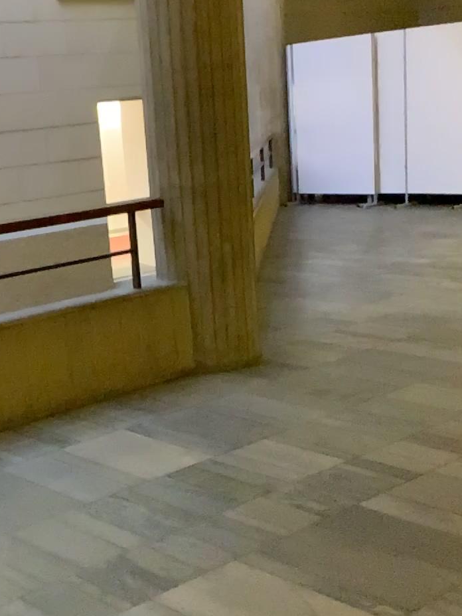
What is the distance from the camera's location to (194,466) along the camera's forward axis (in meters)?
4.17

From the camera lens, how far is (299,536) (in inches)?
136

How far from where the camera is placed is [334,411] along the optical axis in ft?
15.6

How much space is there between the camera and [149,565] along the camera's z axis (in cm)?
329

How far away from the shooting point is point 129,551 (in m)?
3.41

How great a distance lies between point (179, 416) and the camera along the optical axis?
4824 mm
